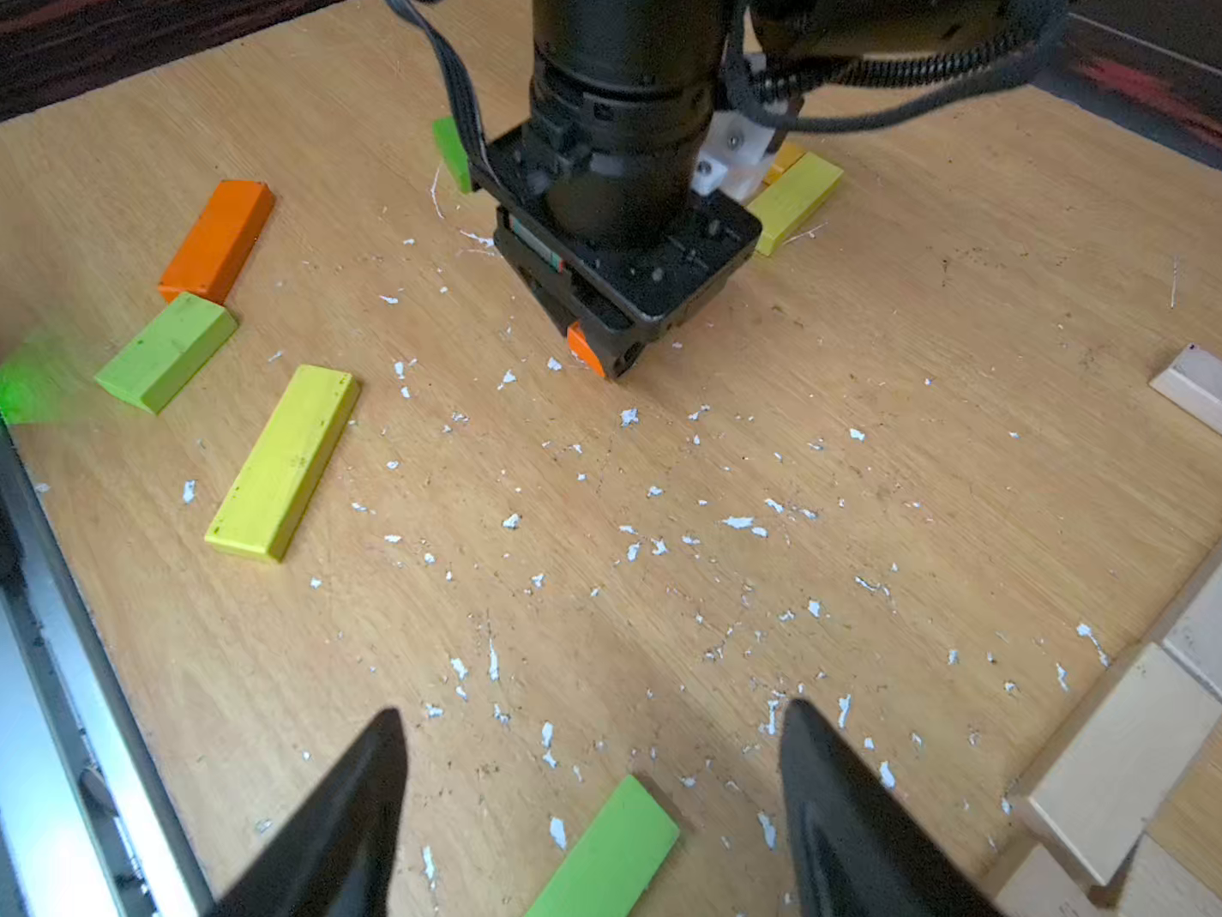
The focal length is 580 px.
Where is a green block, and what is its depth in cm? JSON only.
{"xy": [143, 377], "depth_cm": 28.7}
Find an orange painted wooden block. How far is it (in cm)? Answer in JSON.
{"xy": [212, 255], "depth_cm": 33.0}
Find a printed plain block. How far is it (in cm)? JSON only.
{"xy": [1110, 766], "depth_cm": 21.1}
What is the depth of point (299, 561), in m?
0.256
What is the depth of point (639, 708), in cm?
22.8
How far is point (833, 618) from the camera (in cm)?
24.9
